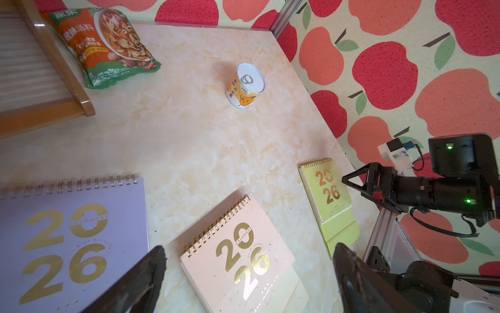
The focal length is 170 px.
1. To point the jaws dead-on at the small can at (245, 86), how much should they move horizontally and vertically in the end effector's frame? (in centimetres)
To center the small can at (245, 86) on the tool axis, the gripper moves 0.2 cm to the left and 3.9 cm up.
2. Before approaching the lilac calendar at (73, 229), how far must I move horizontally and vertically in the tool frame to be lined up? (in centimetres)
The in-plane displacement from the gripper axis to the lilac calendar at (73, 229) amounts to 20.2 cm to the left and 7.9 cm down.
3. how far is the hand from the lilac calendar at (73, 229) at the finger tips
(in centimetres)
My estimate: 23.2 cm.
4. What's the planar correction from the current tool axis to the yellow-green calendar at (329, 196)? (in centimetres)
You'd move 21.5 cm to the right and 21.3 cm down.
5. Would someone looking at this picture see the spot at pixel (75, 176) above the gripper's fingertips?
Yes.
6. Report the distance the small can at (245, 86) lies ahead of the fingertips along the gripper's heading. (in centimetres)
Roughly 32.8 cm.
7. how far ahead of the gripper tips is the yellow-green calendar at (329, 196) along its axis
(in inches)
About 11.8 in along the axis.
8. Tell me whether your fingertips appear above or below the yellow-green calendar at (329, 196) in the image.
In the image, the fingertips are below the yellow-green calendar at (329, 196).
